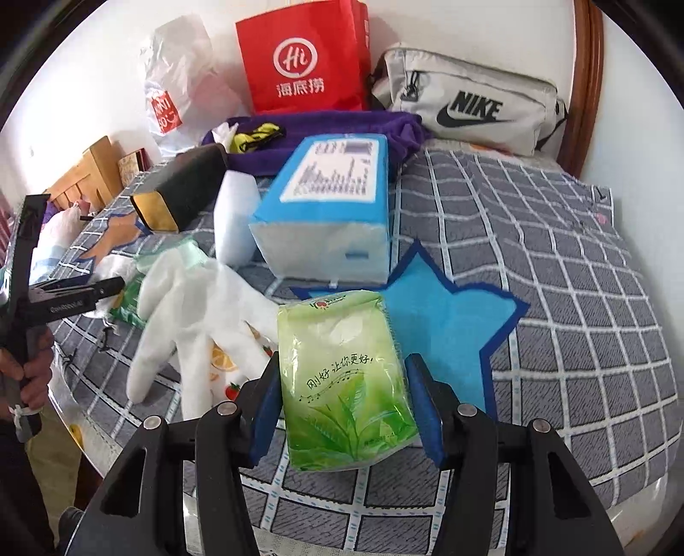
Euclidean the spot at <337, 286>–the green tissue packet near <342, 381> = 9.7 cm
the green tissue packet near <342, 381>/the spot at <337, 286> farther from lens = the spot at <337, 286>
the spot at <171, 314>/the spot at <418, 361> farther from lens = the spot at <171, 314>
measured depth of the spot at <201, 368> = 13.9 cm
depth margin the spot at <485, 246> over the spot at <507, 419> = 7.6 cm
